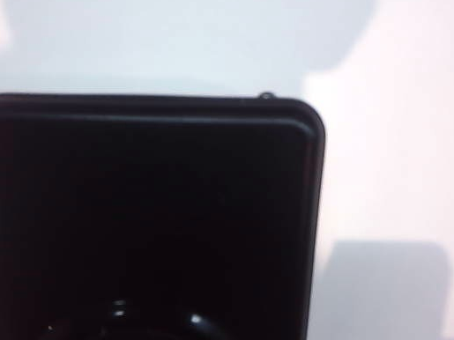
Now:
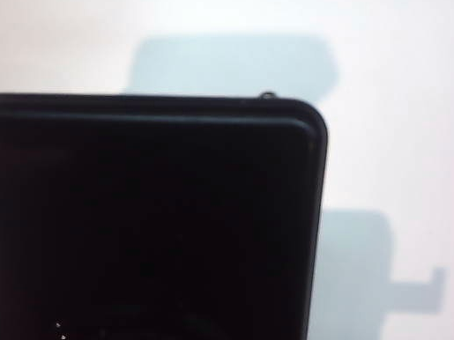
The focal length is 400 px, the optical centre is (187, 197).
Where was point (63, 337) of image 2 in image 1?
moved
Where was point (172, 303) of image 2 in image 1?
moved
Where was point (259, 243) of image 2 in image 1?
moved
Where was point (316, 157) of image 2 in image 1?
on the gripper
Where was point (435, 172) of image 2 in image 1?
out of view
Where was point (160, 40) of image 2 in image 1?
out of view
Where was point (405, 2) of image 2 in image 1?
out of view
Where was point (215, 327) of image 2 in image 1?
moved
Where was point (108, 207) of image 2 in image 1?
moved
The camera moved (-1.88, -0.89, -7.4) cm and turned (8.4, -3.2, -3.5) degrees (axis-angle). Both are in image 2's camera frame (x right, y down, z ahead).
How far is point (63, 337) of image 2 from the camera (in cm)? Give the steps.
Match in image 1: it moved, so can't triangulate
Depth ≈ 8.4 cm
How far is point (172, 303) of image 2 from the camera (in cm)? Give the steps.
Match in image 1: it moved, so can't triangulate
Depth ≈ 8.0 cm
